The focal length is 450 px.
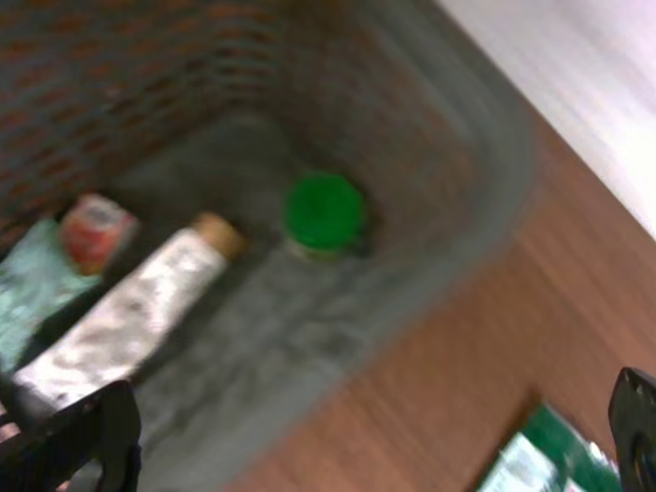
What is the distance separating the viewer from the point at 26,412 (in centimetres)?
41.0

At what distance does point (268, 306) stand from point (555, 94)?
429mm

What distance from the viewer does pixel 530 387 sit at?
1.582 feet

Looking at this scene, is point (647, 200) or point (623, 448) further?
point (647, 200)

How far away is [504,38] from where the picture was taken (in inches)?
21.25

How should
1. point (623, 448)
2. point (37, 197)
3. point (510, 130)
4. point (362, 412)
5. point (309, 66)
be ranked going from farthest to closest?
point (362, 412) > point (37, 197) > point (309, 66) > point (510, 130) > point (623, 448)

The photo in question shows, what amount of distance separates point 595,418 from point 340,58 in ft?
1.552

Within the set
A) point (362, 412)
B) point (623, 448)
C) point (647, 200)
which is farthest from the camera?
point (647, 200)

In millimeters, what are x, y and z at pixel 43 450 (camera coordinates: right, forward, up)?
(-43, 71, -31)

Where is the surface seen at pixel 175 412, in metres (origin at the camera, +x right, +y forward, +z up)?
(-0.139, 0.418, -0.152)

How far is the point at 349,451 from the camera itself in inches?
17.80

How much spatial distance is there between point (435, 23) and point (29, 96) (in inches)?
11.01

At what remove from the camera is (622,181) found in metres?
0.520

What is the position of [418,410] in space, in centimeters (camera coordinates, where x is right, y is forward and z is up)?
(9.8, 46.7, -17.6)

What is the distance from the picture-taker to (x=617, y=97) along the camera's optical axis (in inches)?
18.23

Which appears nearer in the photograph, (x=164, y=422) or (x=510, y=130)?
(x=510, y=130)

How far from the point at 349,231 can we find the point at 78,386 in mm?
267

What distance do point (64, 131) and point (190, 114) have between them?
11.6 centimetres

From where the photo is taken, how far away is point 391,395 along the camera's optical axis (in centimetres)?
46.9

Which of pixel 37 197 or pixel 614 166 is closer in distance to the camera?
pixel 37 197

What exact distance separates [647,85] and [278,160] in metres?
0.392

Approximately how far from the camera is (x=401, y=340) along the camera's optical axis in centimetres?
48.4

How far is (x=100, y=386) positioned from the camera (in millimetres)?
397
